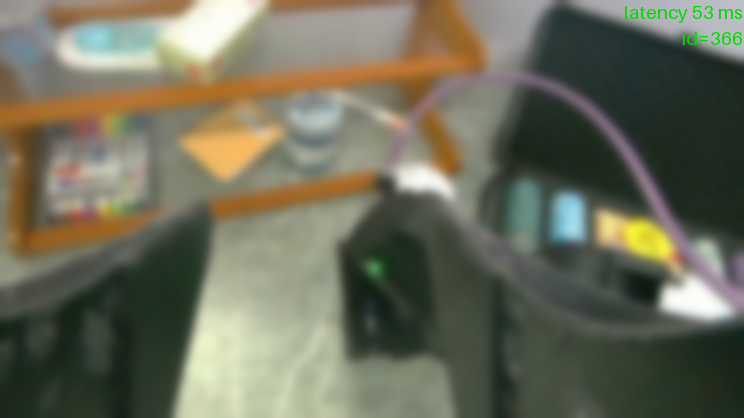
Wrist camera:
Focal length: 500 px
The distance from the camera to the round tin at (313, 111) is 54.9cm.
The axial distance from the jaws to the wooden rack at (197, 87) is 24.4cm.
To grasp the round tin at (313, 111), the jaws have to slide left.
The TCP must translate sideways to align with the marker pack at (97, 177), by 24.9cm to the left.
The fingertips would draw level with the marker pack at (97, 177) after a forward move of 21.8cm.
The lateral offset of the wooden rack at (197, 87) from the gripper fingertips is 12.5cm to the left.
